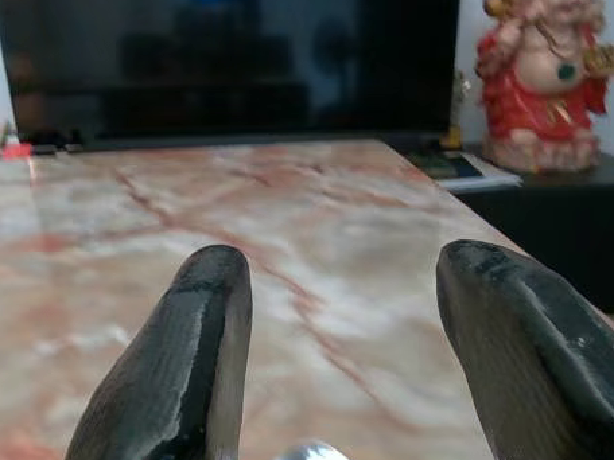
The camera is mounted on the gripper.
[request] Estimate depth: the spot at pixel x=400, y=164. I need it in millimeters. Digits only.
[reply] 713
[request] the depth at the spot at pixel x=179, y=187 (millimeters)? Digits only.
[reply] 626
[request] How far from the spot at pixel x=179, y=187 is the spot at pixel x=446, y=457 (millimeters)? Digits only.
[reply] 464
[request] Which is the closer of the two, the spot at pixel x=446, y=457 or the spot at pixel x=397, y=269?
[reply] spot at pixel x=446, y=457
